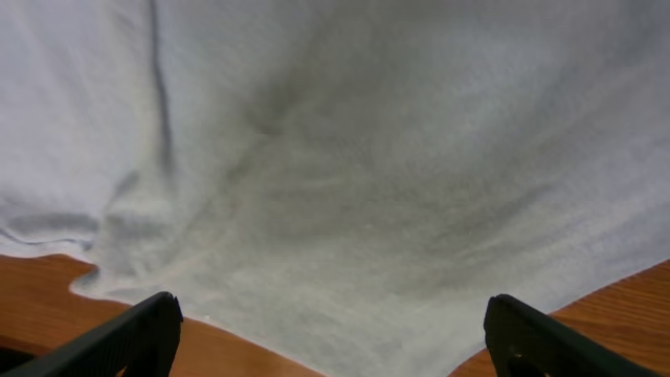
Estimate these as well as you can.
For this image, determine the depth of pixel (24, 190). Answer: Approx. 170 millimeters
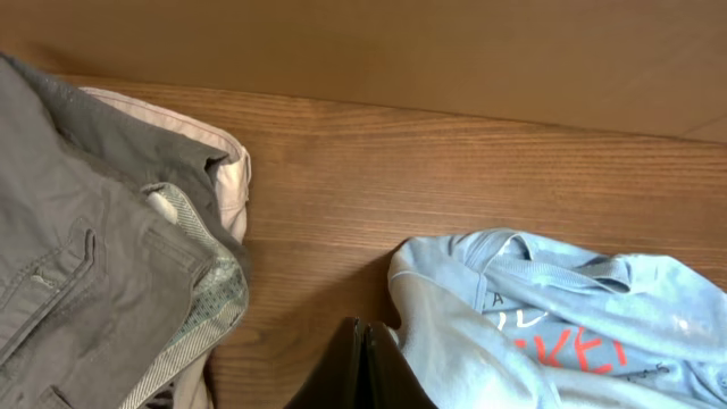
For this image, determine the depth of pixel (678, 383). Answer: Approx. 361 millimeters
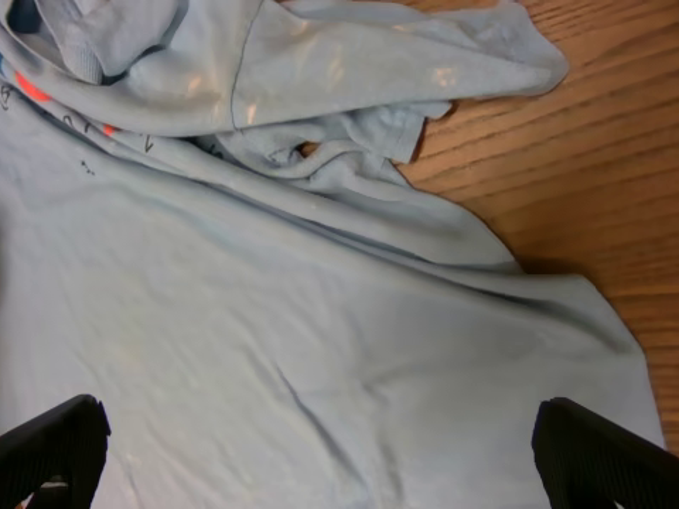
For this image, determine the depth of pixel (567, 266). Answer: Approx. 240 millimeters
